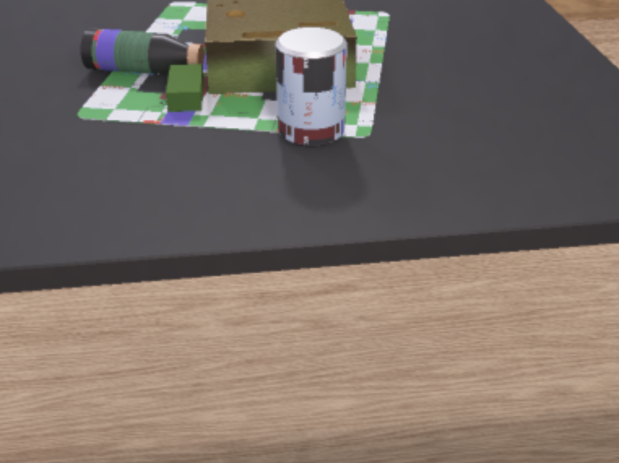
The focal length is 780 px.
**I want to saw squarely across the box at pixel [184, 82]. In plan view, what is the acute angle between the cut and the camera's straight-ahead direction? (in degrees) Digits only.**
85

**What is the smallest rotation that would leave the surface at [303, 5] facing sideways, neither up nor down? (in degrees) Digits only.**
90

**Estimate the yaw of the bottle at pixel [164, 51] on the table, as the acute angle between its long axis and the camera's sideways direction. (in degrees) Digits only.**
10

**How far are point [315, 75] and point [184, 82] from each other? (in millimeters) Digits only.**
199

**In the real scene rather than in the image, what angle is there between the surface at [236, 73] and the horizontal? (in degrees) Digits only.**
90

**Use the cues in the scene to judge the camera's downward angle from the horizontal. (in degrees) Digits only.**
37

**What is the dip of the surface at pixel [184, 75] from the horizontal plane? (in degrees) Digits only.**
0

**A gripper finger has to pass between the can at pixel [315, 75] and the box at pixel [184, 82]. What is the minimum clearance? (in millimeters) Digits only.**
100

